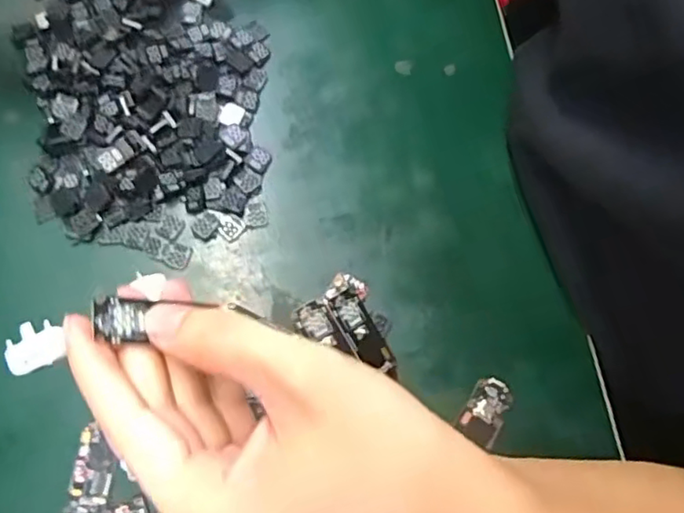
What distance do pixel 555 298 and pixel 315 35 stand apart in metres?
0.206

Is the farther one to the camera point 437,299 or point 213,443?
point 437,299

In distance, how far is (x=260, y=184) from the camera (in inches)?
13.36

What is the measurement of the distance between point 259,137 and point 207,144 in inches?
1.21

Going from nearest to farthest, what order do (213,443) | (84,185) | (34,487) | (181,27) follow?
(213,443), (34,487), (84,185), (181,27)

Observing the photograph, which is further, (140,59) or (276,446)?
(140,59)

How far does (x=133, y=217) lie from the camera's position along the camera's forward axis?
1.072 feet

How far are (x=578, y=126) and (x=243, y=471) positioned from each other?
22.3cm

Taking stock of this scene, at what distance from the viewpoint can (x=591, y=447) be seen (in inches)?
12.25

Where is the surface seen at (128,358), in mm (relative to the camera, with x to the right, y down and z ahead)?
(-72, 35, 204)

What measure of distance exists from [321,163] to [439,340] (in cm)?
11.7

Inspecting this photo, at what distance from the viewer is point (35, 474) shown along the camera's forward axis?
0.289 metres

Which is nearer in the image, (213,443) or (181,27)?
(213,443)

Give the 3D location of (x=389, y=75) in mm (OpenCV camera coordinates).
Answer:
(28, -109, 368)

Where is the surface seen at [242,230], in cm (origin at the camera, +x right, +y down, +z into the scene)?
(-5.5, -1.4, 33.4)

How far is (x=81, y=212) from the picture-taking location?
319 millimetres

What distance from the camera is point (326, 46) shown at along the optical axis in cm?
36.6

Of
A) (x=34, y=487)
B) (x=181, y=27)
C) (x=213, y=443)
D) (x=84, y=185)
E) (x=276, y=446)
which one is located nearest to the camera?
(x=276, y=446)

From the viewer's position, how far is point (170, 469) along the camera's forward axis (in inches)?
6.94

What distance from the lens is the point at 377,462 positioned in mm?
181

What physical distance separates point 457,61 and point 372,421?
10.13 inches

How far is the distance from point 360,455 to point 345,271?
0.529 feet

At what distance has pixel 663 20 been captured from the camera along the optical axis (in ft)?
0.740
